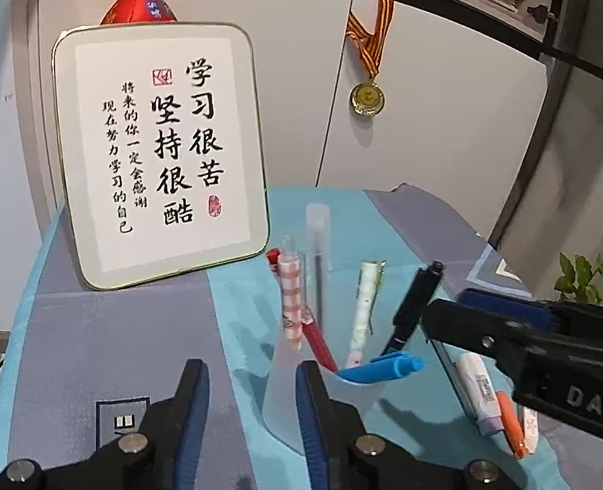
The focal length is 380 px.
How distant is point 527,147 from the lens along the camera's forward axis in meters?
0.820

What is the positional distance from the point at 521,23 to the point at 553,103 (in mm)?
214

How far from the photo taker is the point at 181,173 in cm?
32.9

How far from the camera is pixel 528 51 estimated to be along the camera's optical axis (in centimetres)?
69.0

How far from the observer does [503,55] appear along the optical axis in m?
0.658

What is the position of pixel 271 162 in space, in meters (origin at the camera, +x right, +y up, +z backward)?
(-0.054, 0.156, -0.700)

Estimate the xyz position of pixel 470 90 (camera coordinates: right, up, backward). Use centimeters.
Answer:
(36.1, 32.6, -69.5)

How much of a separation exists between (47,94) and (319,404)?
2.174 feet

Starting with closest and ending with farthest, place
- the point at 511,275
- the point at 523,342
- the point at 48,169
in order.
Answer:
the point at 523,342, the point at 511,275, the point at 48,169

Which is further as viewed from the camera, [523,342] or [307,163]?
[307,163]

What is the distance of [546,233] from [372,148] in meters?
0.555

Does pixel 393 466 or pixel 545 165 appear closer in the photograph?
pixel 393 466

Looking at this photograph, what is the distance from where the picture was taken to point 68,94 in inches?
10.16

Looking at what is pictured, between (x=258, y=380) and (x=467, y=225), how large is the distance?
0.432 meters

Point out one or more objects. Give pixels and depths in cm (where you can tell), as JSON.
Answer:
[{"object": "marker", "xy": [413, 299], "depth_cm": 19.1}, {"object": "cup", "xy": [286, 405]}, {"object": "framed calligraphy sign", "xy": [163, 151], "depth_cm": 31.6}, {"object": "orange pen", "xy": [512, 423], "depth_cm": 25.9}, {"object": "white corrector", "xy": [478, 392], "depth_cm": 27.5}]

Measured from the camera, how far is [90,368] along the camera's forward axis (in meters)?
0.240

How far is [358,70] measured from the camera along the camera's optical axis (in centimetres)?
62.9

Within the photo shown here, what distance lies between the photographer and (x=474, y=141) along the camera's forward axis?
77.5cm
